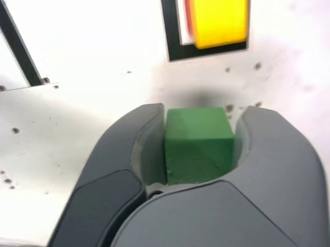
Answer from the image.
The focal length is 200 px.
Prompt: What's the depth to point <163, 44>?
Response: 24.3 centimeters

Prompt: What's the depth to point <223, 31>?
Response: 19.4 centimeters

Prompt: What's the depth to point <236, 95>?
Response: 27.6 centimeters

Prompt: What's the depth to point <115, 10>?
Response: 22.5 centimeters

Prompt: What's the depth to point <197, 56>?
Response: 25.0 centimeters

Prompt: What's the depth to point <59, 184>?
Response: 36.1 centimeters

